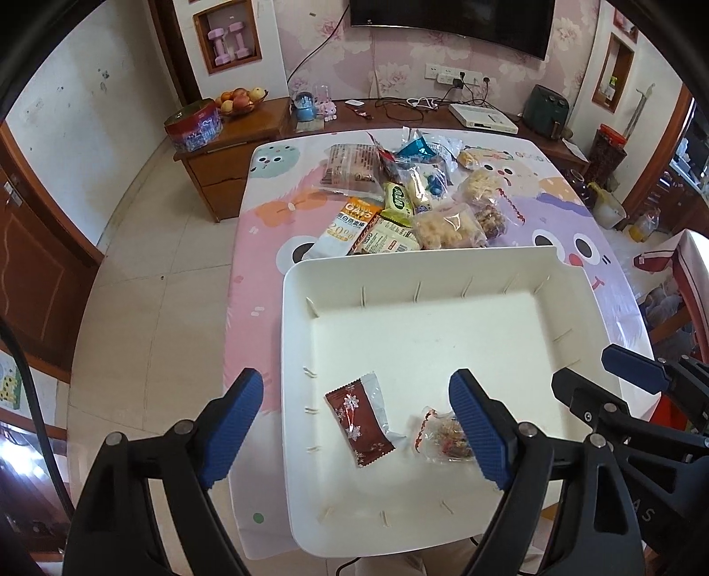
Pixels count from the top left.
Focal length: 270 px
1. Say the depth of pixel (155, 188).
156.3 centimeters.
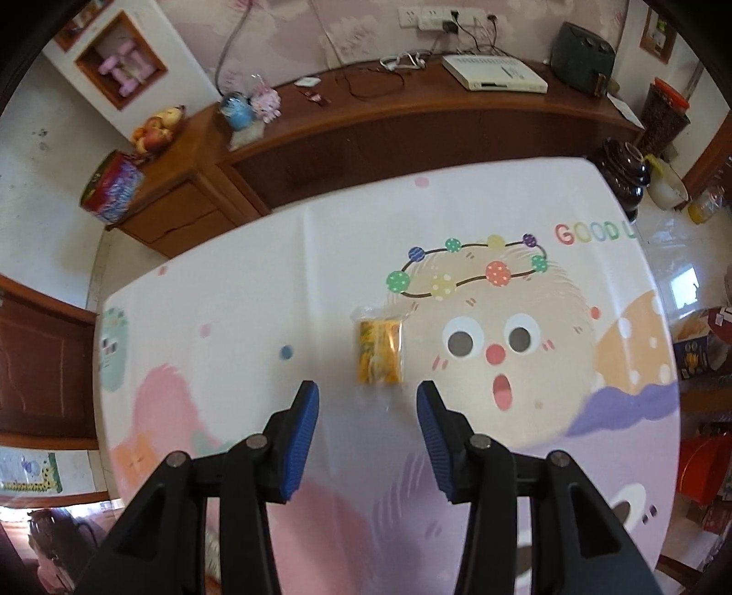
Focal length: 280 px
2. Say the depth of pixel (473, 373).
17.8 centimeters.
